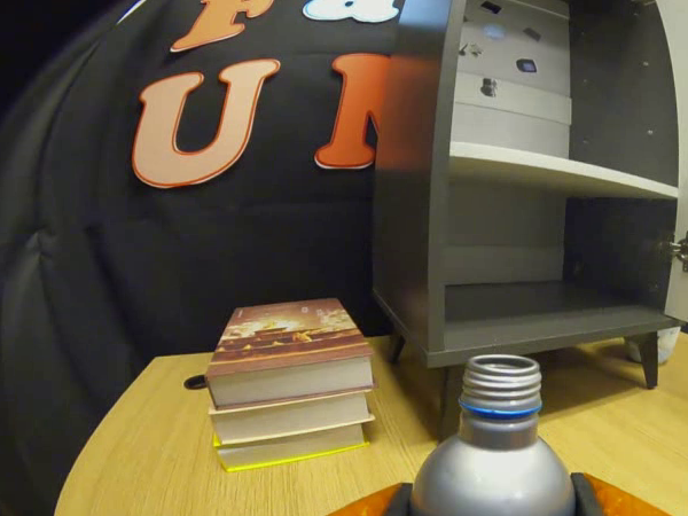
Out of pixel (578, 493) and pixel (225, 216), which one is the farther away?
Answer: pixel (225, 216)
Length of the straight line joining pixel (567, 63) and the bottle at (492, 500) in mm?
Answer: 864 mm
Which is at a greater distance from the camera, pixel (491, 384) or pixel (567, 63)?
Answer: pixel (567, 63)
